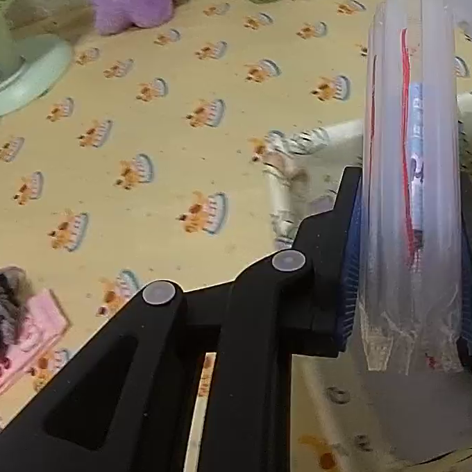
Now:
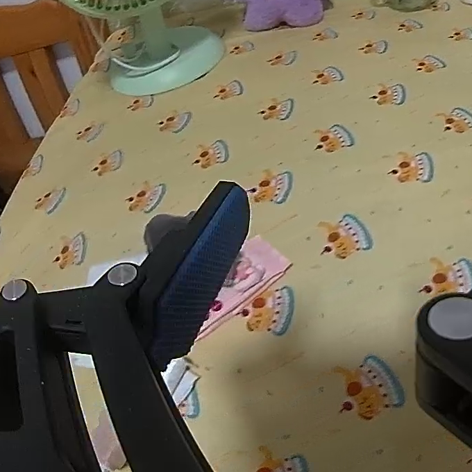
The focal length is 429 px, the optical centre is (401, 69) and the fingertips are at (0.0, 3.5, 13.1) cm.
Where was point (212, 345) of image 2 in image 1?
[11, 400]
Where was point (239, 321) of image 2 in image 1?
[28, 380]
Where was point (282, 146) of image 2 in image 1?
[87, 181]
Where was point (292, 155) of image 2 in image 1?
[93, 192]
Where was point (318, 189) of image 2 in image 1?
[107, 237]
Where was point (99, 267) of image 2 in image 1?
out of view
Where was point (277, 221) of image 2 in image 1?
[66, 272]
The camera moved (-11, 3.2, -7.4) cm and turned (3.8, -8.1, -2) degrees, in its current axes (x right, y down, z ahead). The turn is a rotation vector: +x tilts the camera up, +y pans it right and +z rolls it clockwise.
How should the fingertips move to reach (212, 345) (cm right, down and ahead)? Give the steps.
Match in image 1: (11, 400)
Lens distortion: too large to triangulate
Depth ≈ 19.9 cm
Right of the camera ≈ -11.3 cm
Down from the camera ≈ 16.5 cm
Offset = (right, down, depth) − fingertips = (-11.3, 16.5, 19.9) − (0.0, 3.5, 13.1) = (-11.3, 13.0, 6.8) cm
Would closing now pinch that exact spot? no
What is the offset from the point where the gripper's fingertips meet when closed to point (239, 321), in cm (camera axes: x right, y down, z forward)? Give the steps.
Match in image 1: (28, 380)
Lens distortion: too large to triangulate
Depth ≈ 21.7 cm
Right of the camera ≈ -10.0 cm
Down from the camera ≈ 15.5 cm
Offset = (right, down, depth) − fingertips = (-10.0, 15.5, 21.7) − (0.0, 3.5, 13.1) = (-10.0, 12.0, 8.6) cm
Would closing now pinch that exact spot? no
